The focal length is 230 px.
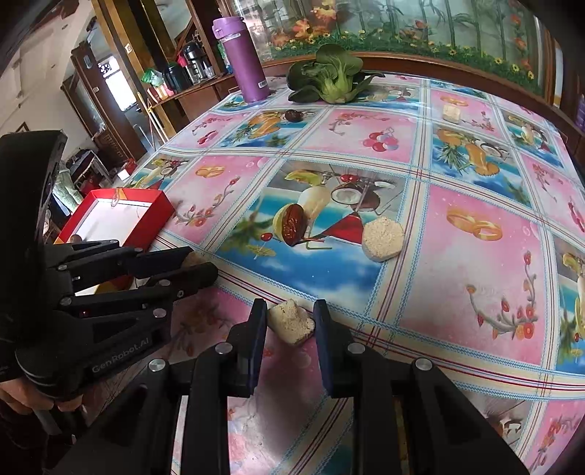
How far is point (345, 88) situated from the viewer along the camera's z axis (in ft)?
0.907

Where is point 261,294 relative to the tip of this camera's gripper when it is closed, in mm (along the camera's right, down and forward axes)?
(-20, -5, 17)

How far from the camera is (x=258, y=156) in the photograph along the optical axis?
0.820 ft

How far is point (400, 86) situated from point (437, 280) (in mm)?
391

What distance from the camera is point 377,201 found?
0.550 ft

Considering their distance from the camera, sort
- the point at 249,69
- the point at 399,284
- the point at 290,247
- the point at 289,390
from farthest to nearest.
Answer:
the point at 249,69
the point at 290,247
the point at 399,284
the point at 289,390

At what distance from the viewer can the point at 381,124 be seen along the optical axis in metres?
0.241

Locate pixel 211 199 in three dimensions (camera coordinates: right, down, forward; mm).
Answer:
(-84, -50, 226)

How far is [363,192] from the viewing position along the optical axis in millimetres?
177

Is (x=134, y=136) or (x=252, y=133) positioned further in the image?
(x=134, y=136)

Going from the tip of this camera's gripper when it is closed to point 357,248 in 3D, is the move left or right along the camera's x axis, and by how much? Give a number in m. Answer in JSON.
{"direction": "right", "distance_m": 0.045}

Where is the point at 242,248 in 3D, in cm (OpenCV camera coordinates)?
(-3.7, 0.1, 17.4)

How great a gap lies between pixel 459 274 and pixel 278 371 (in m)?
0.130

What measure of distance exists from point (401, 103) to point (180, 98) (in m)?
1.663

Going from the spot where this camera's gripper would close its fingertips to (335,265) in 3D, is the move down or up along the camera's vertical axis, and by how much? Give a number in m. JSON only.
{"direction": "up", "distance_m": 0.024}

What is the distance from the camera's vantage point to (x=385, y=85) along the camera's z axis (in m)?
0.322

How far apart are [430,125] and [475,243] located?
193 millimetres

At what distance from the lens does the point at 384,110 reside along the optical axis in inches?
10.35

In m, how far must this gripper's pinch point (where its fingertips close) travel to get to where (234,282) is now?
0.051

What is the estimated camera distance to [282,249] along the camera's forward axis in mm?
164

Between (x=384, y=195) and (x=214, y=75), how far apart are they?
1.681 meters

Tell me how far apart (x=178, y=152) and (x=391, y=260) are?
38.0 cm

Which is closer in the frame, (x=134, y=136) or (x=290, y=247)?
(x=290, y=247)

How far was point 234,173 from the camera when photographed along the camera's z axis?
0.799 feet

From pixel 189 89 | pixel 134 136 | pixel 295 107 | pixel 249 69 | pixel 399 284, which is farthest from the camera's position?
pixel 134 136

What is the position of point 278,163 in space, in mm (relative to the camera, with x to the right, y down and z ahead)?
(-13, -89, 230)

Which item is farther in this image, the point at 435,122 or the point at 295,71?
the point at 295,71
